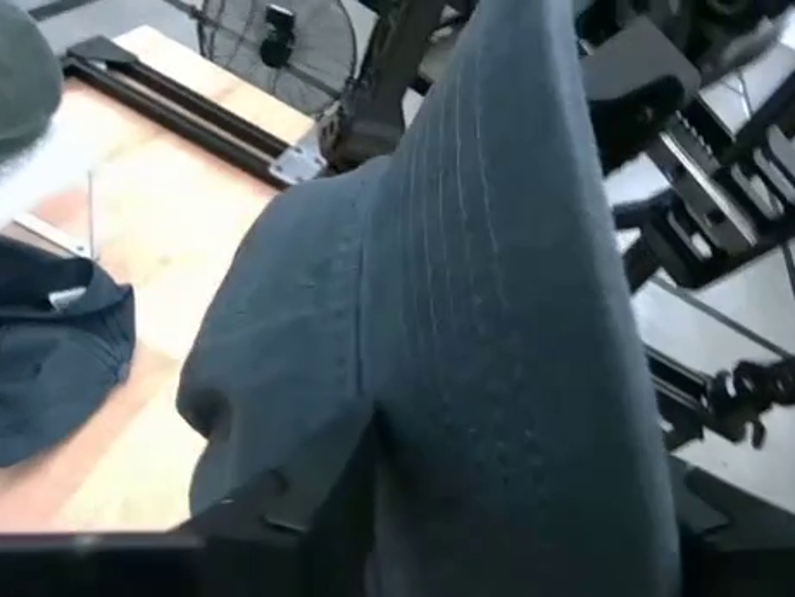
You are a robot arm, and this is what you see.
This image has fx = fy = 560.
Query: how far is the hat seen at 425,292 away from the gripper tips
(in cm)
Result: Roughly 3 centimeters
